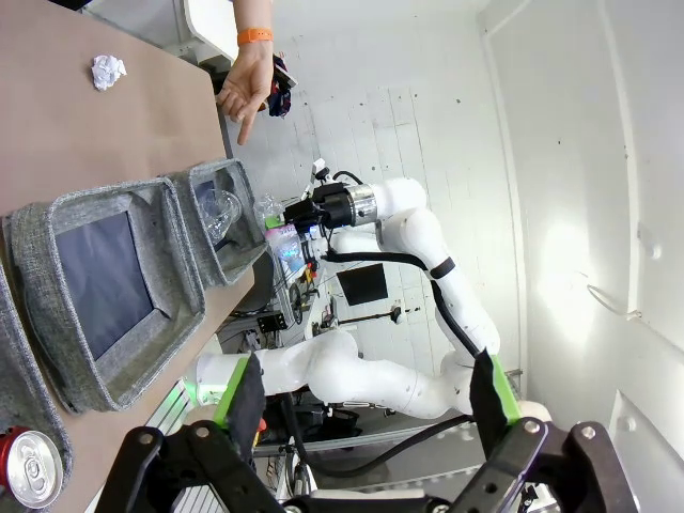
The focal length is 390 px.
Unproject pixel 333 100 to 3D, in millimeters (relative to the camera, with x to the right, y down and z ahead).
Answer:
(-94, -1417, 3205)

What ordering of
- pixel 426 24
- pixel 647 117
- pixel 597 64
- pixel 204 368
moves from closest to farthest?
pixel 204 368, pixel 647 117, pixel 597 64, pixel 426 24

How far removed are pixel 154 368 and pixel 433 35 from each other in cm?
348.6

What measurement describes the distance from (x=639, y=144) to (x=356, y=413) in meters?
3.37

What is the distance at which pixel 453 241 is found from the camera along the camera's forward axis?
3.44 metres

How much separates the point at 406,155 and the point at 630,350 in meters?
2.36

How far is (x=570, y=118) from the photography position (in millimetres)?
2072

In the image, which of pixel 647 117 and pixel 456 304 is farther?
pixel 647 117

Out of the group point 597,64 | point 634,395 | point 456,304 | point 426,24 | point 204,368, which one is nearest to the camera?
point 456,304

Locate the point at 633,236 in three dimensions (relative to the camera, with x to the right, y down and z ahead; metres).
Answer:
(1.560, -0.142, 1.691)

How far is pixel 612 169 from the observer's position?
1.77m

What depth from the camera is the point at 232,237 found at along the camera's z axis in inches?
35.44

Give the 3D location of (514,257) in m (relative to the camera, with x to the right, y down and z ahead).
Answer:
(1.597, -0.055, 3.423)

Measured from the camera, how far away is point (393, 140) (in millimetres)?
3260

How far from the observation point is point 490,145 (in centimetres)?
319.0

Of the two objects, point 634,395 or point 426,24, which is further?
point 426,24

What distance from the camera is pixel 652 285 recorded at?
5.204ft

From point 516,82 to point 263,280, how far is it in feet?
8.18

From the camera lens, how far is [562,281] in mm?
2630

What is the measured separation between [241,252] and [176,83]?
416 millimetres

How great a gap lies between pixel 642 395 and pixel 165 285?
2437 mm

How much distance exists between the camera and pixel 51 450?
0.18 meters
